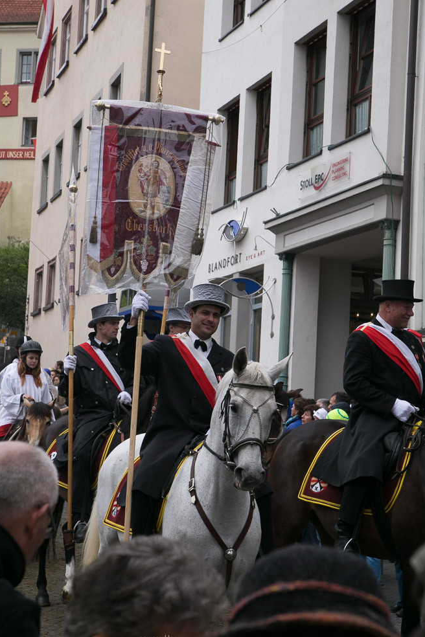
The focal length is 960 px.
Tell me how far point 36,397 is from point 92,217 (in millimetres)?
5035

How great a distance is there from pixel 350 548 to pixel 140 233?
318 centimetres

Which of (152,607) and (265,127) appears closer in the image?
(152,607)

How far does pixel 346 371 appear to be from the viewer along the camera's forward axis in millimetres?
7656

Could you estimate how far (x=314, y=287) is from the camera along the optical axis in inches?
687

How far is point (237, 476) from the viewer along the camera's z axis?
571cm

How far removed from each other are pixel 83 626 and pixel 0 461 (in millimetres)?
900

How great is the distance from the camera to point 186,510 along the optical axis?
6.27m

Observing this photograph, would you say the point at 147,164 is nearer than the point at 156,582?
No

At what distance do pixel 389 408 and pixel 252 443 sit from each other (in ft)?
6.39

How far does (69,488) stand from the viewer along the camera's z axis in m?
9.37

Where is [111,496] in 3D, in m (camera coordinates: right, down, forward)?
(-0.82, 1.44, 7.77)

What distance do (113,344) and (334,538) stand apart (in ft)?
11.4

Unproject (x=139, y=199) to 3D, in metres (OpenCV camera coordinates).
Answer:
(-0.63, -1.03, 8.36)

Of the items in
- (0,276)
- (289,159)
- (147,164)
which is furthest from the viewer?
(0,276)

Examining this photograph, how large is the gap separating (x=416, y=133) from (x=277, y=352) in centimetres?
516

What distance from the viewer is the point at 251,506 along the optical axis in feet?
20.7

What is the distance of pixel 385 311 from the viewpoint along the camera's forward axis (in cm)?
785

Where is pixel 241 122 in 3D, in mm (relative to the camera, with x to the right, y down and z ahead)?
(613, -4074, 19987)

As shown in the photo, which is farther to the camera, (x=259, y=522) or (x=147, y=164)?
(x=147, y=164)

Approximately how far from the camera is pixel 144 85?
24229mm

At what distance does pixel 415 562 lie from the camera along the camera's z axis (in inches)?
64.6

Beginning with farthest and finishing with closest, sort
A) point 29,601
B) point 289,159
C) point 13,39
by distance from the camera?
1. point 13,39
2. point 289,159
3. point 29,601
